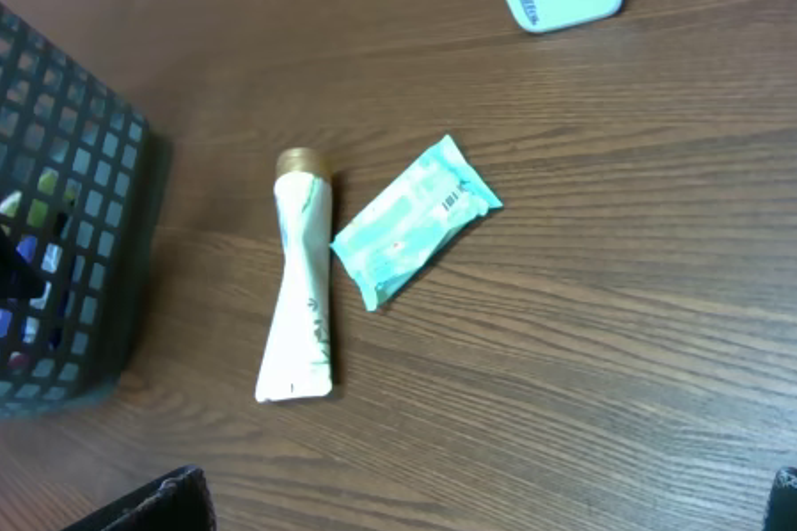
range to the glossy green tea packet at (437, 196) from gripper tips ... 364 mm
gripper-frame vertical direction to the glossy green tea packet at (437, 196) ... down
